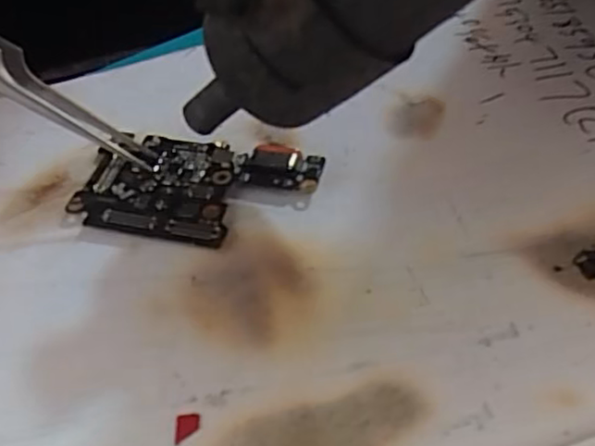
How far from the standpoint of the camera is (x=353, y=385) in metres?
0.09

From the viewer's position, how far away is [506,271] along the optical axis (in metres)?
0.10

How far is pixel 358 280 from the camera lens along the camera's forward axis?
0.319 ft

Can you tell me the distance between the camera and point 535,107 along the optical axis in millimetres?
121

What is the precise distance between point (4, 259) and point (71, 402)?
0.109ft

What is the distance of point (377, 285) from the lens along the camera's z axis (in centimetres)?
9.6

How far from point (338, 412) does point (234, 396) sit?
1.4cm

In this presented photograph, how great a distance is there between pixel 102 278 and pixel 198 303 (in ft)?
0.06

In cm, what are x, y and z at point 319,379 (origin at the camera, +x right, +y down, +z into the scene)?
(0.3, 2.1, 8.6)

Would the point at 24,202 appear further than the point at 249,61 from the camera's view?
Yes

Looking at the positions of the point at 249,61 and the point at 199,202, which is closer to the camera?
the point at 249,61

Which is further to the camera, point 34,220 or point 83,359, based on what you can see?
point 34,220

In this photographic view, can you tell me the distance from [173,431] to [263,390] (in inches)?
0.50

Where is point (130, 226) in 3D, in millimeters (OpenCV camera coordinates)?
(-28, 1, 106)

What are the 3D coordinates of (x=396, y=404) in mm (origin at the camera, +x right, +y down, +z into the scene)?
(13, 23, 82)

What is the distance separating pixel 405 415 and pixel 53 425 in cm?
4.7

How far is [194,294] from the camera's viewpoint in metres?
0.10

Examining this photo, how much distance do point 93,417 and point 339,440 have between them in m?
0.03

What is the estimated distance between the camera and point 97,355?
0.09 metres

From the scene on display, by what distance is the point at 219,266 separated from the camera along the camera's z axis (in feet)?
0.33

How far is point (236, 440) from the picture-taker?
80 mm
